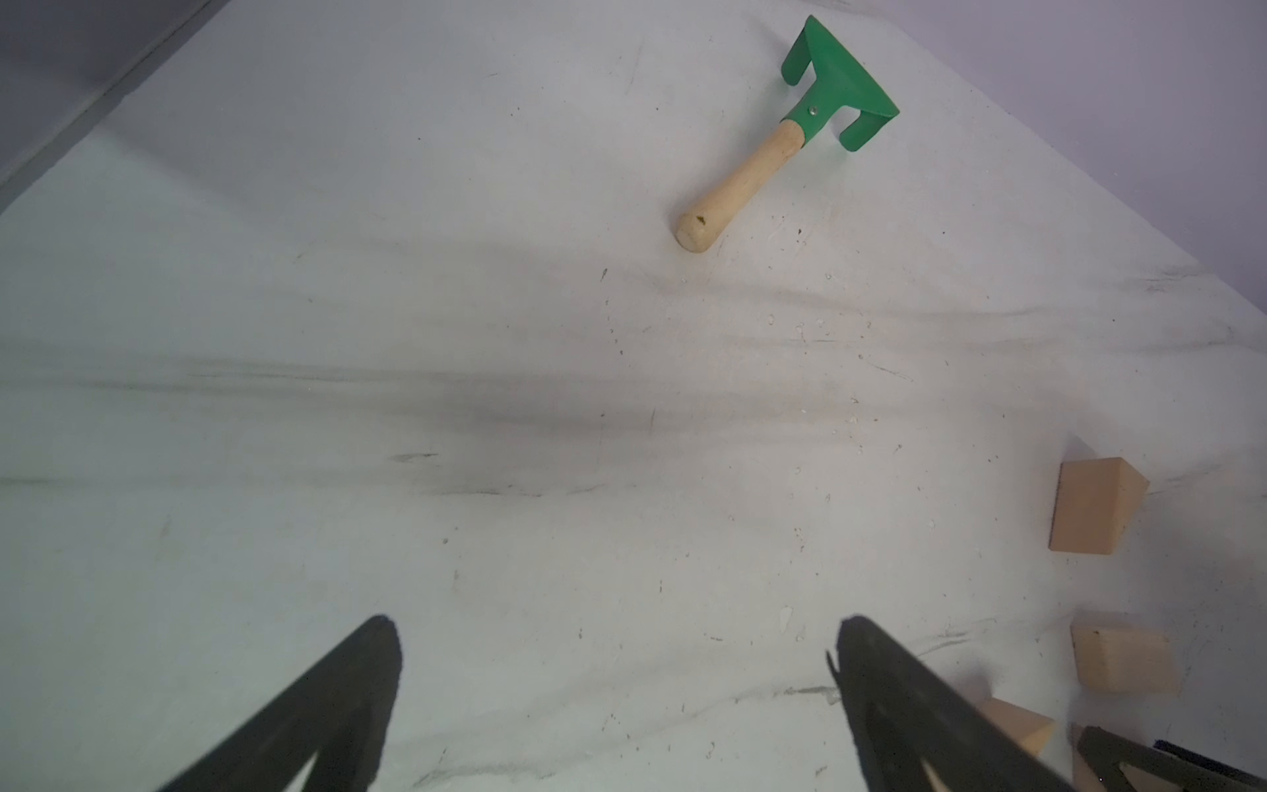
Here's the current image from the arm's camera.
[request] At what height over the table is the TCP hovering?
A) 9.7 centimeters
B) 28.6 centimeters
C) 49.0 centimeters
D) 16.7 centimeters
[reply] A)
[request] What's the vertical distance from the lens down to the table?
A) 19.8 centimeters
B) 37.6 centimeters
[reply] A)
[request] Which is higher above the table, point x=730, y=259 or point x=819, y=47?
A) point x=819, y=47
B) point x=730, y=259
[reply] A)
